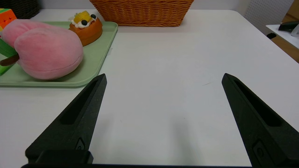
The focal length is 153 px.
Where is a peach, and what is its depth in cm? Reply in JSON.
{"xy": [44, 50], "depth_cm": 22.4}
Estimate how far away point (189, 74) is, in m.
0.281
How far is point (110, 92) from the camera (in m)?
0.248
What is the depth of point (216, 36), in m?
0.398
